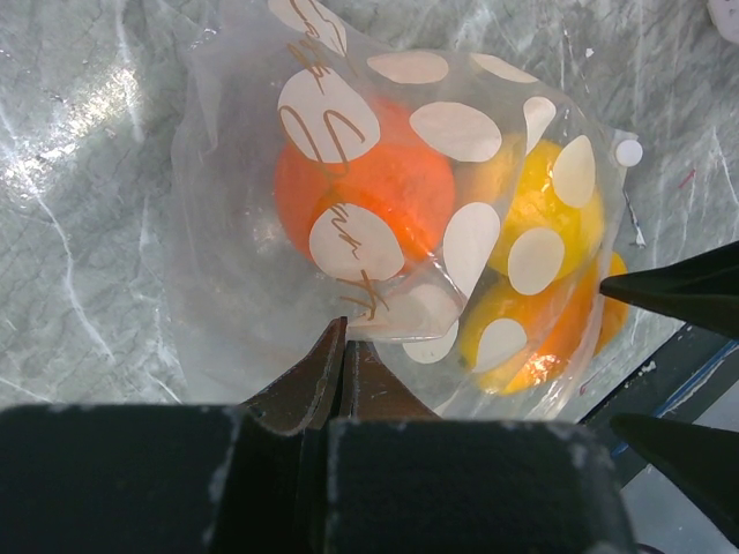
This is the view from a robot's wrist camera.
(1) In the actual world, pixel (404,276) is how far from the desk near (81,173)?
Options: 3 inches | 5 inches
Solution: 5 inches
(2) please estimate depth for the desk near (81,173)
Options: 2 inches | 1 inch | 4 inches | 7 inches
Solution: 7 inches
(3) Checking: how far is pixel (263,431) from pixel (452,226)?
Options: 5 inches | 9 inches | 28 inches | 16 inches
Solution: 5 inches
